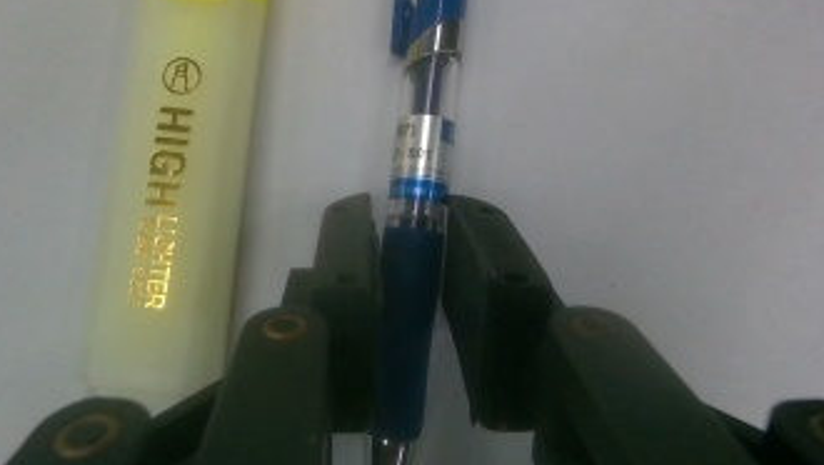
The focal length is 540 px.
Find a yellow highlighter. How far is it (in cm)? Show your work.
Pixel: (176, 201)
Opposite edges: (119, 147), (245, 162)
Size in pixels = sqrt((245 - 119)^2 + (162 - 147)^2) = 127 px
Actual size: about 2.3 cm
Distance from the camera = focal length * actual size / size in pixels = 540 * 2.3 / 127 = 9.8 cm
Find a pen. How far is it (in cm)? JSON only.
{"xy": [410, 266], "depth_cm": 8.8}
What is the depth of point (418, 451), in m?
0.11
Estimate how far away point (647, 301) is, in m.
0.11
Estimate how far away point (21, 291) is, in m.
0.11
